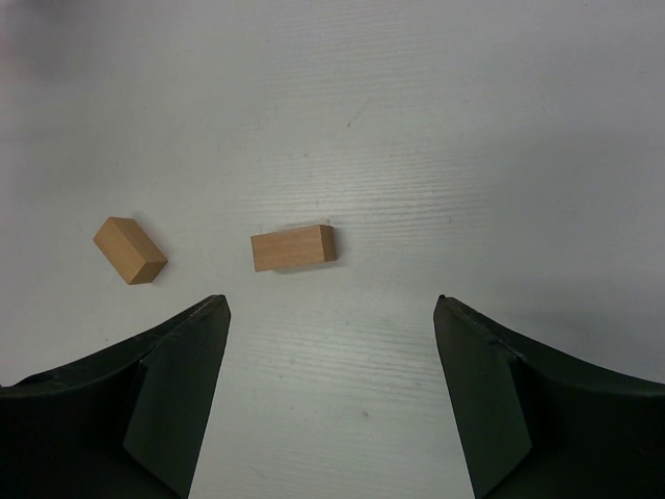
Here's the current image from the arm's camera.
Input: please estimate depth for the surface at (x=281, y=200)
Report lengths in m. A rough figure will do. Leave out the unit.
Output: 0.29
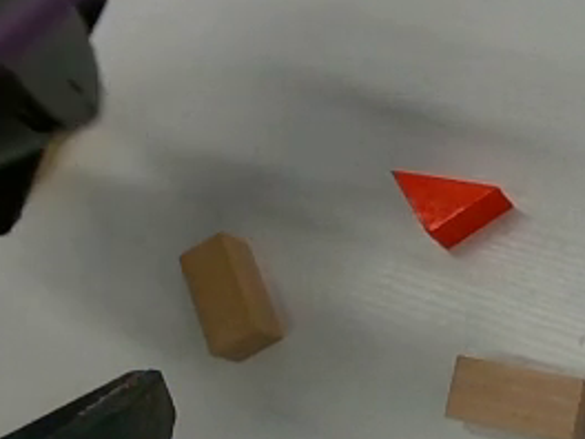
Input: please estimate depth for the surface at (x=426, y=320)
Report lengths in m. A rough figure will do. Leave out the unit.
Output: 0.36
